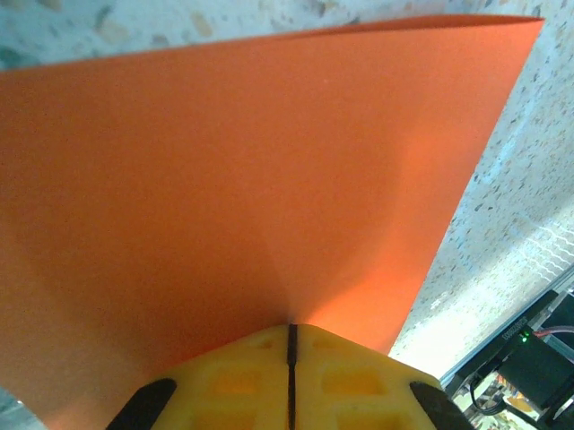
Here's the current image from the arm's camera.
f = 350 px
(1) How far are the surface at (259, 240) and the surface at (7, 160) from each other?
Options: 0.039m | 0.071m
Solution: 0.039m
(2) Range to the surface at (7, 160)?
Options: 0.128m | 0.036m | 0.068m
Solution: 0.036m
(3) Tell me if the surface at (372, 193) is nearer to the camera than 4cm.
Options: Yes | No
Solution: No
